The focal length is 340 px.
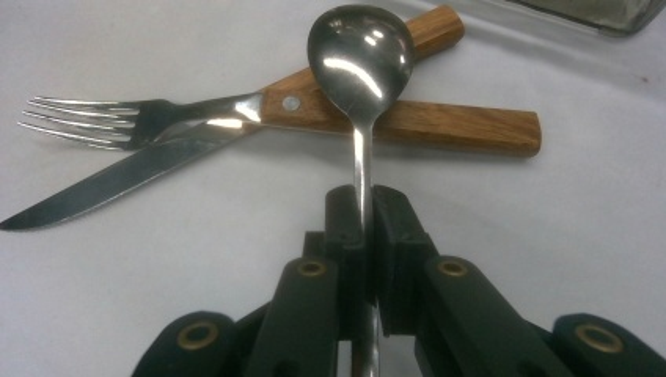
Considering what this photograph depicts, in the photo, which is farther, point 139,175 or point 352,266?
point 139,175

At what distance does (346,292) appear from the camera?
0.243ft

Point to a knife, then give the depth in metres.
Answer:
[117,184], 0.137 metres

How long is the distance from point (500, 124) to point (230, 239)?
10.5cm

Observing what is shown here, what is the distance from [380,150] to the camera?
13.3 cm

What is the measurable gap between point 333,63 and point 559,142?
0.301 feet

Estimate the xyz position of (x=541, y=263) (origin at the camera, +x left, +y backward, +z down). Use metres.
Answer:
(-0.069, -0.113, 0.025)

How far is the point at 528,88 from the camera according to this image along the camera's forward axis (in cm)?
13.5

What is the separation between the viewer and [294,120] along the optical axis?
119 mm

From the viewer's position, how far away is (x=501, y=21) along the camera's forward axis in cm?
14.7

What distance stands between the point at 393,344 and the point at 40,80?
0.198 m

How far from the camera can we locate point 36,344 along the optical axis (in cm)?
12.1

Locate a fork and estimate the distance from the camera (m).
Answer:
[93, 118], 0.153 m

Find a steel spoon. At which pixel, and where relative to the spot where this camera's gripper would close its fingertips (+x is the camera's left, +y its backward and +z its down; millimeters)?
(360,54), offset (1, 18, -44)

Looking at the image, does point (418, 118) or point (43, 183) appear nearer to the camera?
point (418, 118)

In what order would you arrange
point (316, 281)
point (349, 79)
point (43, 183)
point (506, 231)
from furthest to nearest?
point (43, 183)
point (506, 231)
point (349, 79)
point (316, 281)

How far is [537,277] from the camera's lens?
111 mm

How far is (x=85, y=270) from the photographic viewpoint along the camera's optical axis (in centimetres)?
12.8

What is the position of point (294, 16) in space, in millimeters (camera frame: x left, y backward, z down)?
(18, -161, -81)
